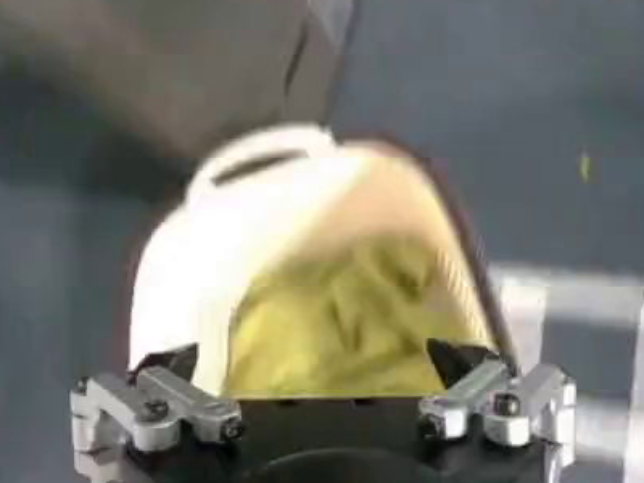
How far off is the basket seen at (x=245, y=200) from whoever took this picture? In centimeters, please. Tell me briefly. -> Seen from the camera, the basket seen at (x=245, y=200) lies at a depth of 45.7 centimeters.
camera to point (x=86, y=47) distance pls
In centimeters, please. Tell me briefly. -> Along the camera's viewing axis, point (x=86, y=47) is 37.9 centimeters out.
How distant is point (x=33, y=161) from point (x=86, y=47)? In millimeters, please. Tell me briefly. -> Straight-line distance, point (x=86, y=47) to point (x=33, y=161): 550 millimeters.
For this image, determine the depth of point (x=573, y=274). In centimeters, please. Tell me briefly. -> Point (x=573, y=274) lies at roughly 50.1 centimeters from the camera.
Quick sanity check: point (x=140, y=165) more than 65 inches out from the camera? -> No
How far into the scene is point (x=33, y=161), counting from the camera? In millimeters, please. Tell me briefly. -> From where the picture was taken, point (x=33, y=161) is about 840 millimeters away.
